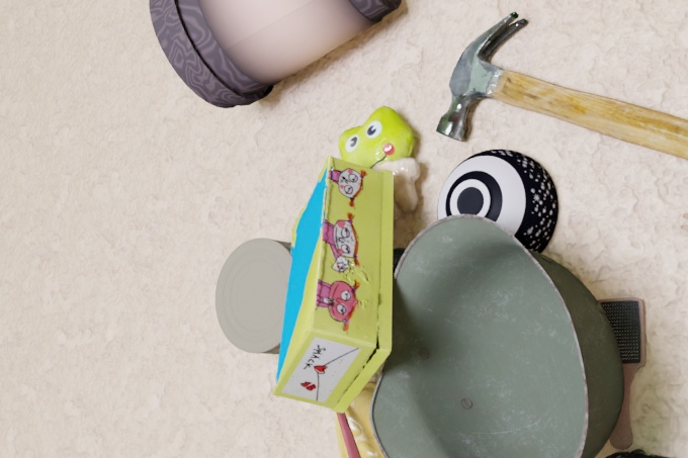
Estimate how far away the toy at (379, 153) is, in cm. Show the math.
Edge pixels: (340, 136), (417, 206)
True span parallel to the image plane ~ 10.9 cm
Apparent span = sqrt((417 - 340)**2 + (206 - 136)**2) = 104 px
Focal length ~ 930 px
Distance = focal length * true span / apparent span = 930 * 10.9 / 104 = 97.5 cm
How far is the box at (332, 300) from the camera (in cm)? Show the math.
Edge pixels: (358, 167), (328, 408)
True span parallel to the image plane ~ 23.3 cm
Apparent span = sqrt((358 - 328)**2 + (408 - 167)**2) = 243 px
Distance = focal length * true span / apparent span = 930 * 23.3 / 243 = 89.2 cm
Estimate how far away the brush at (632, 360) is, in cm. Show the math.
Edge pixels: (622, 298), (631, 446)
True span parallel to the image plane ~ 13.2 cm
Apparent span = sqrt((631 - 622)**2 + (446 - 298)**2) = 148 px
Distance = focal length * true span / apparent span = 930 * 13.2 / 148 = 82.9 cm
